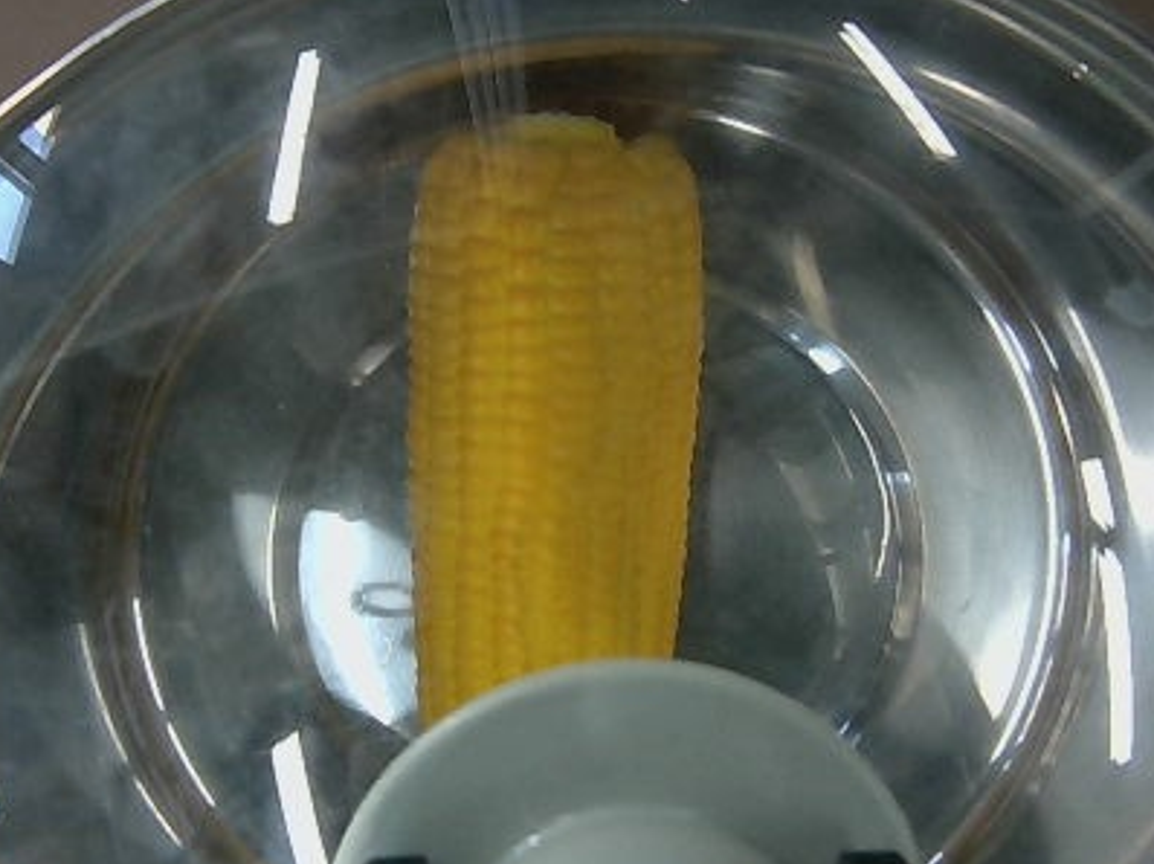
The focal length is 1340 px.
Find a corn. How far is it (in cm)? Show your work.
Position in the image: (555, 259)
Edges: (410, 418), (694, 418)
Span in pixels = 694 − 410 = 284 px
Physical span ≈ 4.9 cm
Distance from the camera = focal length × physical span / span in pixels = 1340 × 4.9 / 284 = 23.1 cm
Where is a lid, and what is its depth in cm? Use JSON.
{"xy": [1068, 468], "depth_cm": 25.5}
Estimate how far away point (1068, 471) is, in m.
0.26
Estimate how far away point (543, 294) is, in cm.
21.5
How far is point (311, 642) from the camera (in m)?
0.28
